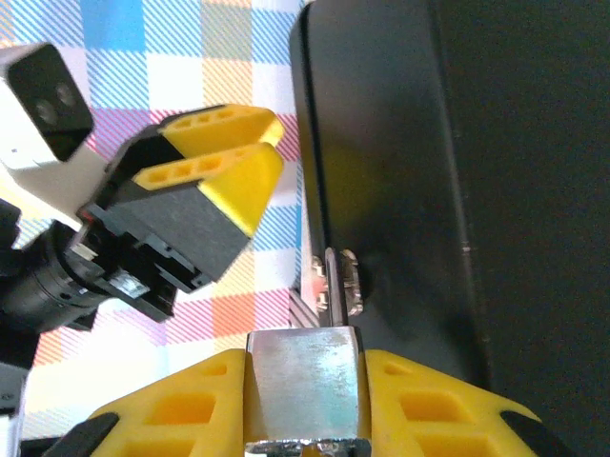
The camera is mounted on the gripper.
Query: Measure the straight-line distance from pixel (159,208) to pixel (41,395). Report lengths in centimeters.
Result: 65.9 cm.
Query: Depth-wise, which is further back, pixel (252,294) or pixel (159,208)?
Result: Pixel (252,294).
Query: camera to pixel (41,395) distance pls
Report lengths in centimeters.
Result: 61.9 cm.
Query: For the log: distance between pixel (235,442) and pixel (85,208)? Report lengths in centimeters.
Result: 15.5 cm.
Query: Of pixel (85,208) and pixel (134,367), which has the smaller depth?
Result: Pixel (85,208).
